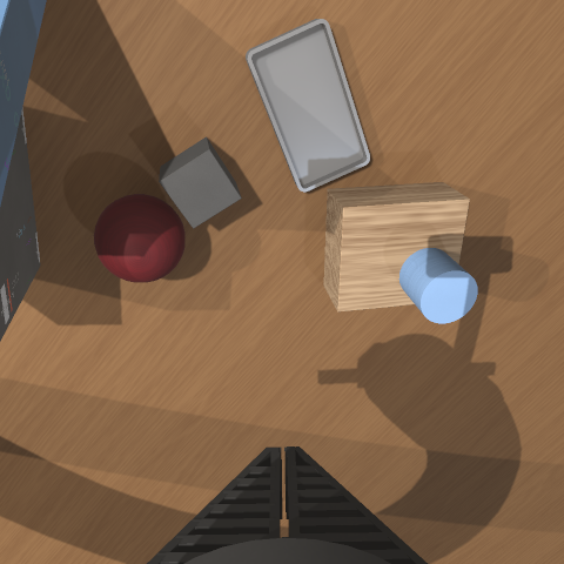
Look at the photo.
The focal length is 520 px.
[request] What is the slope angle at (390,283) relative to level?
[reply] Approx. 0°.
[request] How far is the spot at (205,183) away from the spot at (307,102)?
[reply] Approx. 8.8cm.
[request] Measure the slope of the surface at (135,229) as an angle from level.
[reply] Approx. 34°.
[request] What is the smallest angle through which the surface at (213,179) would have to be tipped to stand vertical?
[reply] Approx. 90°.
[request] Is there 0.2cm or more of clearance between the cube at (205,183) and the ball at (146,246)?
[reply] Yes.
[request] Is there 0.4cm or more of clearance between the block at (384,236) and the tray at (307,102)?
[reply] Yes.
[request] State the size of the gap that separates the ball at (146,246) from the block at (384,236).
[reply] Approx. 10.2cm.
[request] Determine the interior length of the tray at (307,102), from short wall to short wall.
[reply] Approx. 9.2cm.
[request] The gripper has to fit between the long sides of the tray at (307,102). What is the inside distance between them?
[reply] Approx. 4.9cm.
